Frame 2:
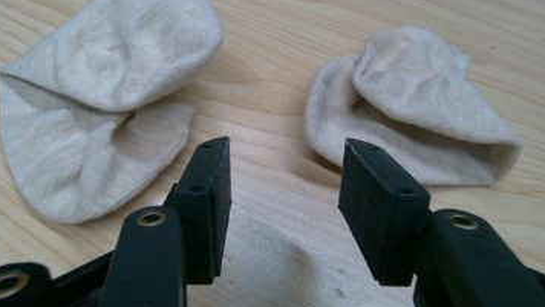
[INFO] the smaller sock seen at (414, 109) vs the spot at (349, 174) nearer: the spot at (349, 174)
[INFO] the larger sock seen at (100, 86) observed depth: 12.7 centimeters
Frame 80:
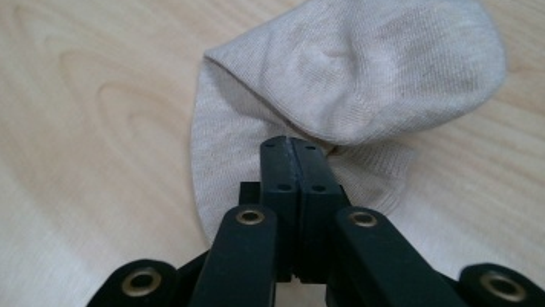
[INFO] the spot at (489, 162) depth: 12.0 centimeters
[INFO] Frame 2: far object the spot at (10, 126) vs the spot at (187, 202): the spot at (10, 126)
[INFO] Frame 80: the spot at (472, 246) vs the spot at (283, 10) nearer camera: the spot at (472, 246)
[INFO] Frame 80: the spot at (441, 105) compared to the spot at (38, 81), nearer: the spot at (441, 105)
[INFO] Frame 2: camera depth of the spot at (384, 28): 22.4 centimeters
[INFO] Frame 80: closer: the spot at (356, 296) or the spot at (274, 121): the spot at (356, 296)
